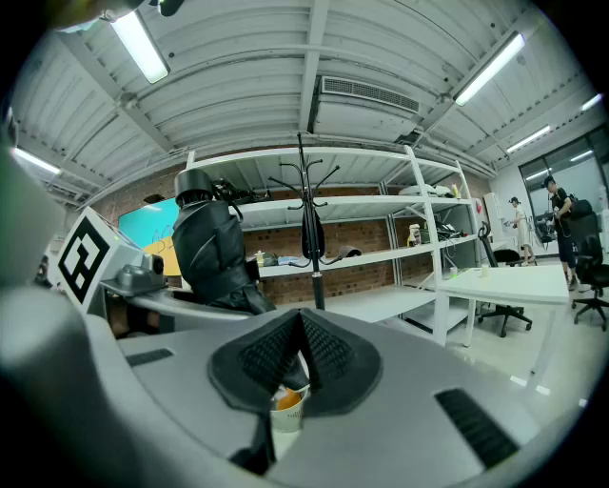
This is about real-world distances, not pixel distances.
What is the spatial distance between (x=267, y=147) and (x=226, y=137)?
631 mm

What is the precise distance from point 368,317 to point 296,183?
4.659 feet

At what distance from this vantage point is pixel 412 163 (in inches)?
42.38

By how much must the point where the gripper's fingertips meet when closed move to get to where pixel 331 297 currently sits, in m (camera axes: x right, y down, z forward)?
(0.300, 0.556, 1.365)

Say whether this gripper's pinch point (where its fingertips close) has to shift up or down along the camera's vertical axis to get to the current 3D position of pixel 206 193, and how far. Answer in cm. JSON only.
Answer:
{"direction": "up", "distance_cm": 10.5}

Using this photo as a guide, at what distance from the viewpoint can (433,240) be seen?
1.016m

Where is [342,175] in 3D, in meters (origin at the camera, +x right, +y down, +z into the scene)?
(0.404, -0.699, 1.434)

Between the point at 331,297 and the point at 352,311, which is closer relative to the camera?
the point at 352,311

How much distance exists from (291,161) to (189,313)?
123.3cm

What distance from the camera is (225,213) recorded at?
126 millimetres

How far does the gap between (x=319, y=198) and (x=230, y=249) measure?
87.6cm

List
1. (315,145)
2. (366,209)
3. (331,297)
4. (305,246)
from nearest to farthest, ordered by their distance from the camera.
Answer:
(305,246)
(366,209)
(331,297)
(315,145)

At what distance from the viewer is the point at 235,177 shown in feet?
3.950

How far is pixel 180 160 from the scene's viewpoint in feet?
4.831

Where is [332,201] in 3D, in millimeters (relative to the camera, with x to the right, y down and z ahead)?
(191, -268, 943)

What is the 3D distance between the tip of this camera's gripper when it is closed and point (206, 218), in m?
0.107

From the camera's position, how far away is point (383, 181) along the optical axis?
5.288 feet

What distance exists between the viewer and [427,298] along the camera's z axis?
95.5 centimetres

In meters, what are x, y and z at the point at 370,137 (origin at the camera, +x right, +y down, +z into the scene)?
(0.942, -1.470, 1.679)

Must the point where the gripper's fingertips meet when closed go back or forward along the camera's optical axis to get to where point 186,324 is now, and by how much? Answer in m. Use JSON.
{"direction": "back", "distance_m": 0.029}

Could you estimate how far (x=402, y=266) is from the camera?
1655 mm

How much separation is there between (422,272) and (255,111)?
10.124 feet

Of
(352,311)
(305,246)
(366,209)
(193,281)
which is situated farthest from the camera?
(366,209)

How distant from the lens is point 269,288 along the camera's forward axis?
1.482 m

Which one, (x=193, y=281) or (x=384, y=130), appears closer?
(x=193, y=281)

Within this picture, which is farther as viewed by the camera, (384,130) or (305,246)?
(384,130)
